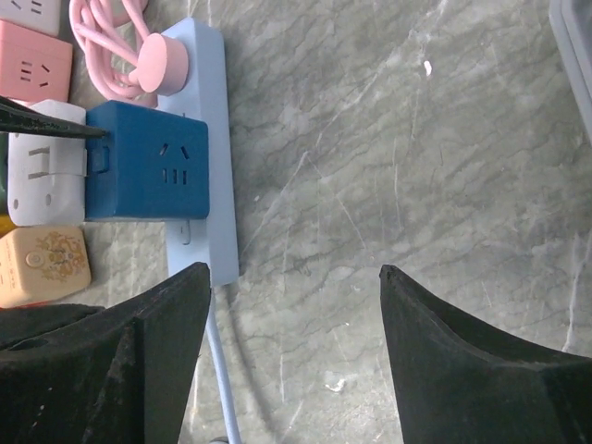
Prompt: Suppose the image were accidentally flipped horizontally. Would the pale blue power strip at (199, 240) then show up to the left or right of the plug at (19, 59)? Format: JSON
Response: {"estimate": "left"}

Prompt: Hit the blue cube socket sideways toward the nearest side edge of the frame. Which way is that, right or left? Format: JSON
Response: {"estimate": "left"}

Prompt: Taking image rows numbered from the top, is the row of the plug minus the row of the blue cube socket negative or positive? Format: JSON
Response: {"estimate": "negative"}

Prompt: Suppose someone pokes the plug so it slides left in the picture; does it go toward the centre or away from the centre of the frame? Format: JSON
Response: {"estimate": "away from the centre"}

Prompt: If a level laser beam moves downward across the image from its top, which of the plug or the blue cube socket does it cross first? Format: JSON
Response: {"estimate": "the plug"}

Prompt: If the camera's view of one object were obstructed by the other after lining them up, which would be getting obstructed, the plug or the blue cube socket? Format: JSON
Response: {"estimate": "the plug"}

